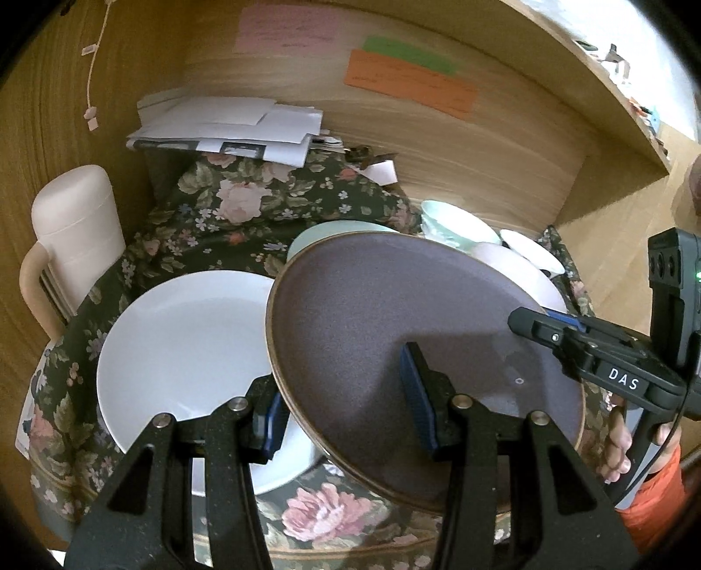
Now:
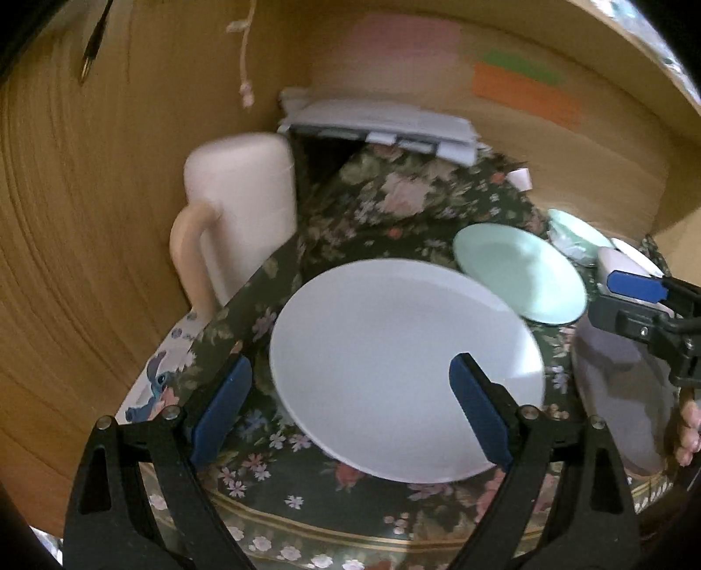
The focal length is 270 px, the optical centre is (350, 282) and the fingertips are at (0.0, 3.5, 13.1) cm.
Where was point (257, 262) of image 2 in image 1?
[89, 290]
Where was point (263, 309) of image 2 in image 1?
[93, 331]
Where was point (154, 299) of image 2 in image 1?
[27, 328]
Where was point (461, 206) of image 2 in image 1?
[302, 206]
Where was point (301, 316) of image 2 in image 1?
[126, 336]
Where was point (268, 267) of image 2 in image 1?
[92, 296]
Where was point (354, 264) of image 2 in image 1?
[176, 278]
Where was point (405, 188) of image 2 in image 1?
[239, 194]
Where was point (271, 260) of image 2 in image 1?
[95, 289]
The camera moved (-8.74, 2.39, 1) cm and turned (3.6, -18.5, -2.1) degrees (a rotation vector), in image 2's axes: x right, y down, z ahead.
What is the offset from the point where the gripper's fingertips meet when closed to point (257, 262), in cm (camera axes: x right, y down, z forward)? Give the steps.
Match in image 1: (89, 290)
Lens distortion: too large to triangulate
Depth by eye ≈ 18.5 cm
Right of the camera ≈ -6.6 cm
Down from the camera ≈ -1.4 cm
From the fingertips = (right, down, depth) − fingertips = (-6.6, -1.4, 18.5) − (0.0, 3.5, 13.1) = (-6.6, -4.9, 5.4) cm
Is that point where the fingertips would close? no
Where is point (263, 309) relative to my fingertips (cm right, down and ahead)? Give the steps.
Match in image 1: (93, 331)
Lens distortion: too large to triangulate
Depth by eye ≈ 17.6 cm
Right of the camera ≈ -5.9 cm
Down from the camera ≈ 1.8 cm
From the fingertips = (right, down, depth) − fingertips = (-5.9, 1.8, 17.6) − (0.0, 3.5, 13.1) = (-5.9, -1.7, 4.5) cm
Is that point where the fingertips would close? no
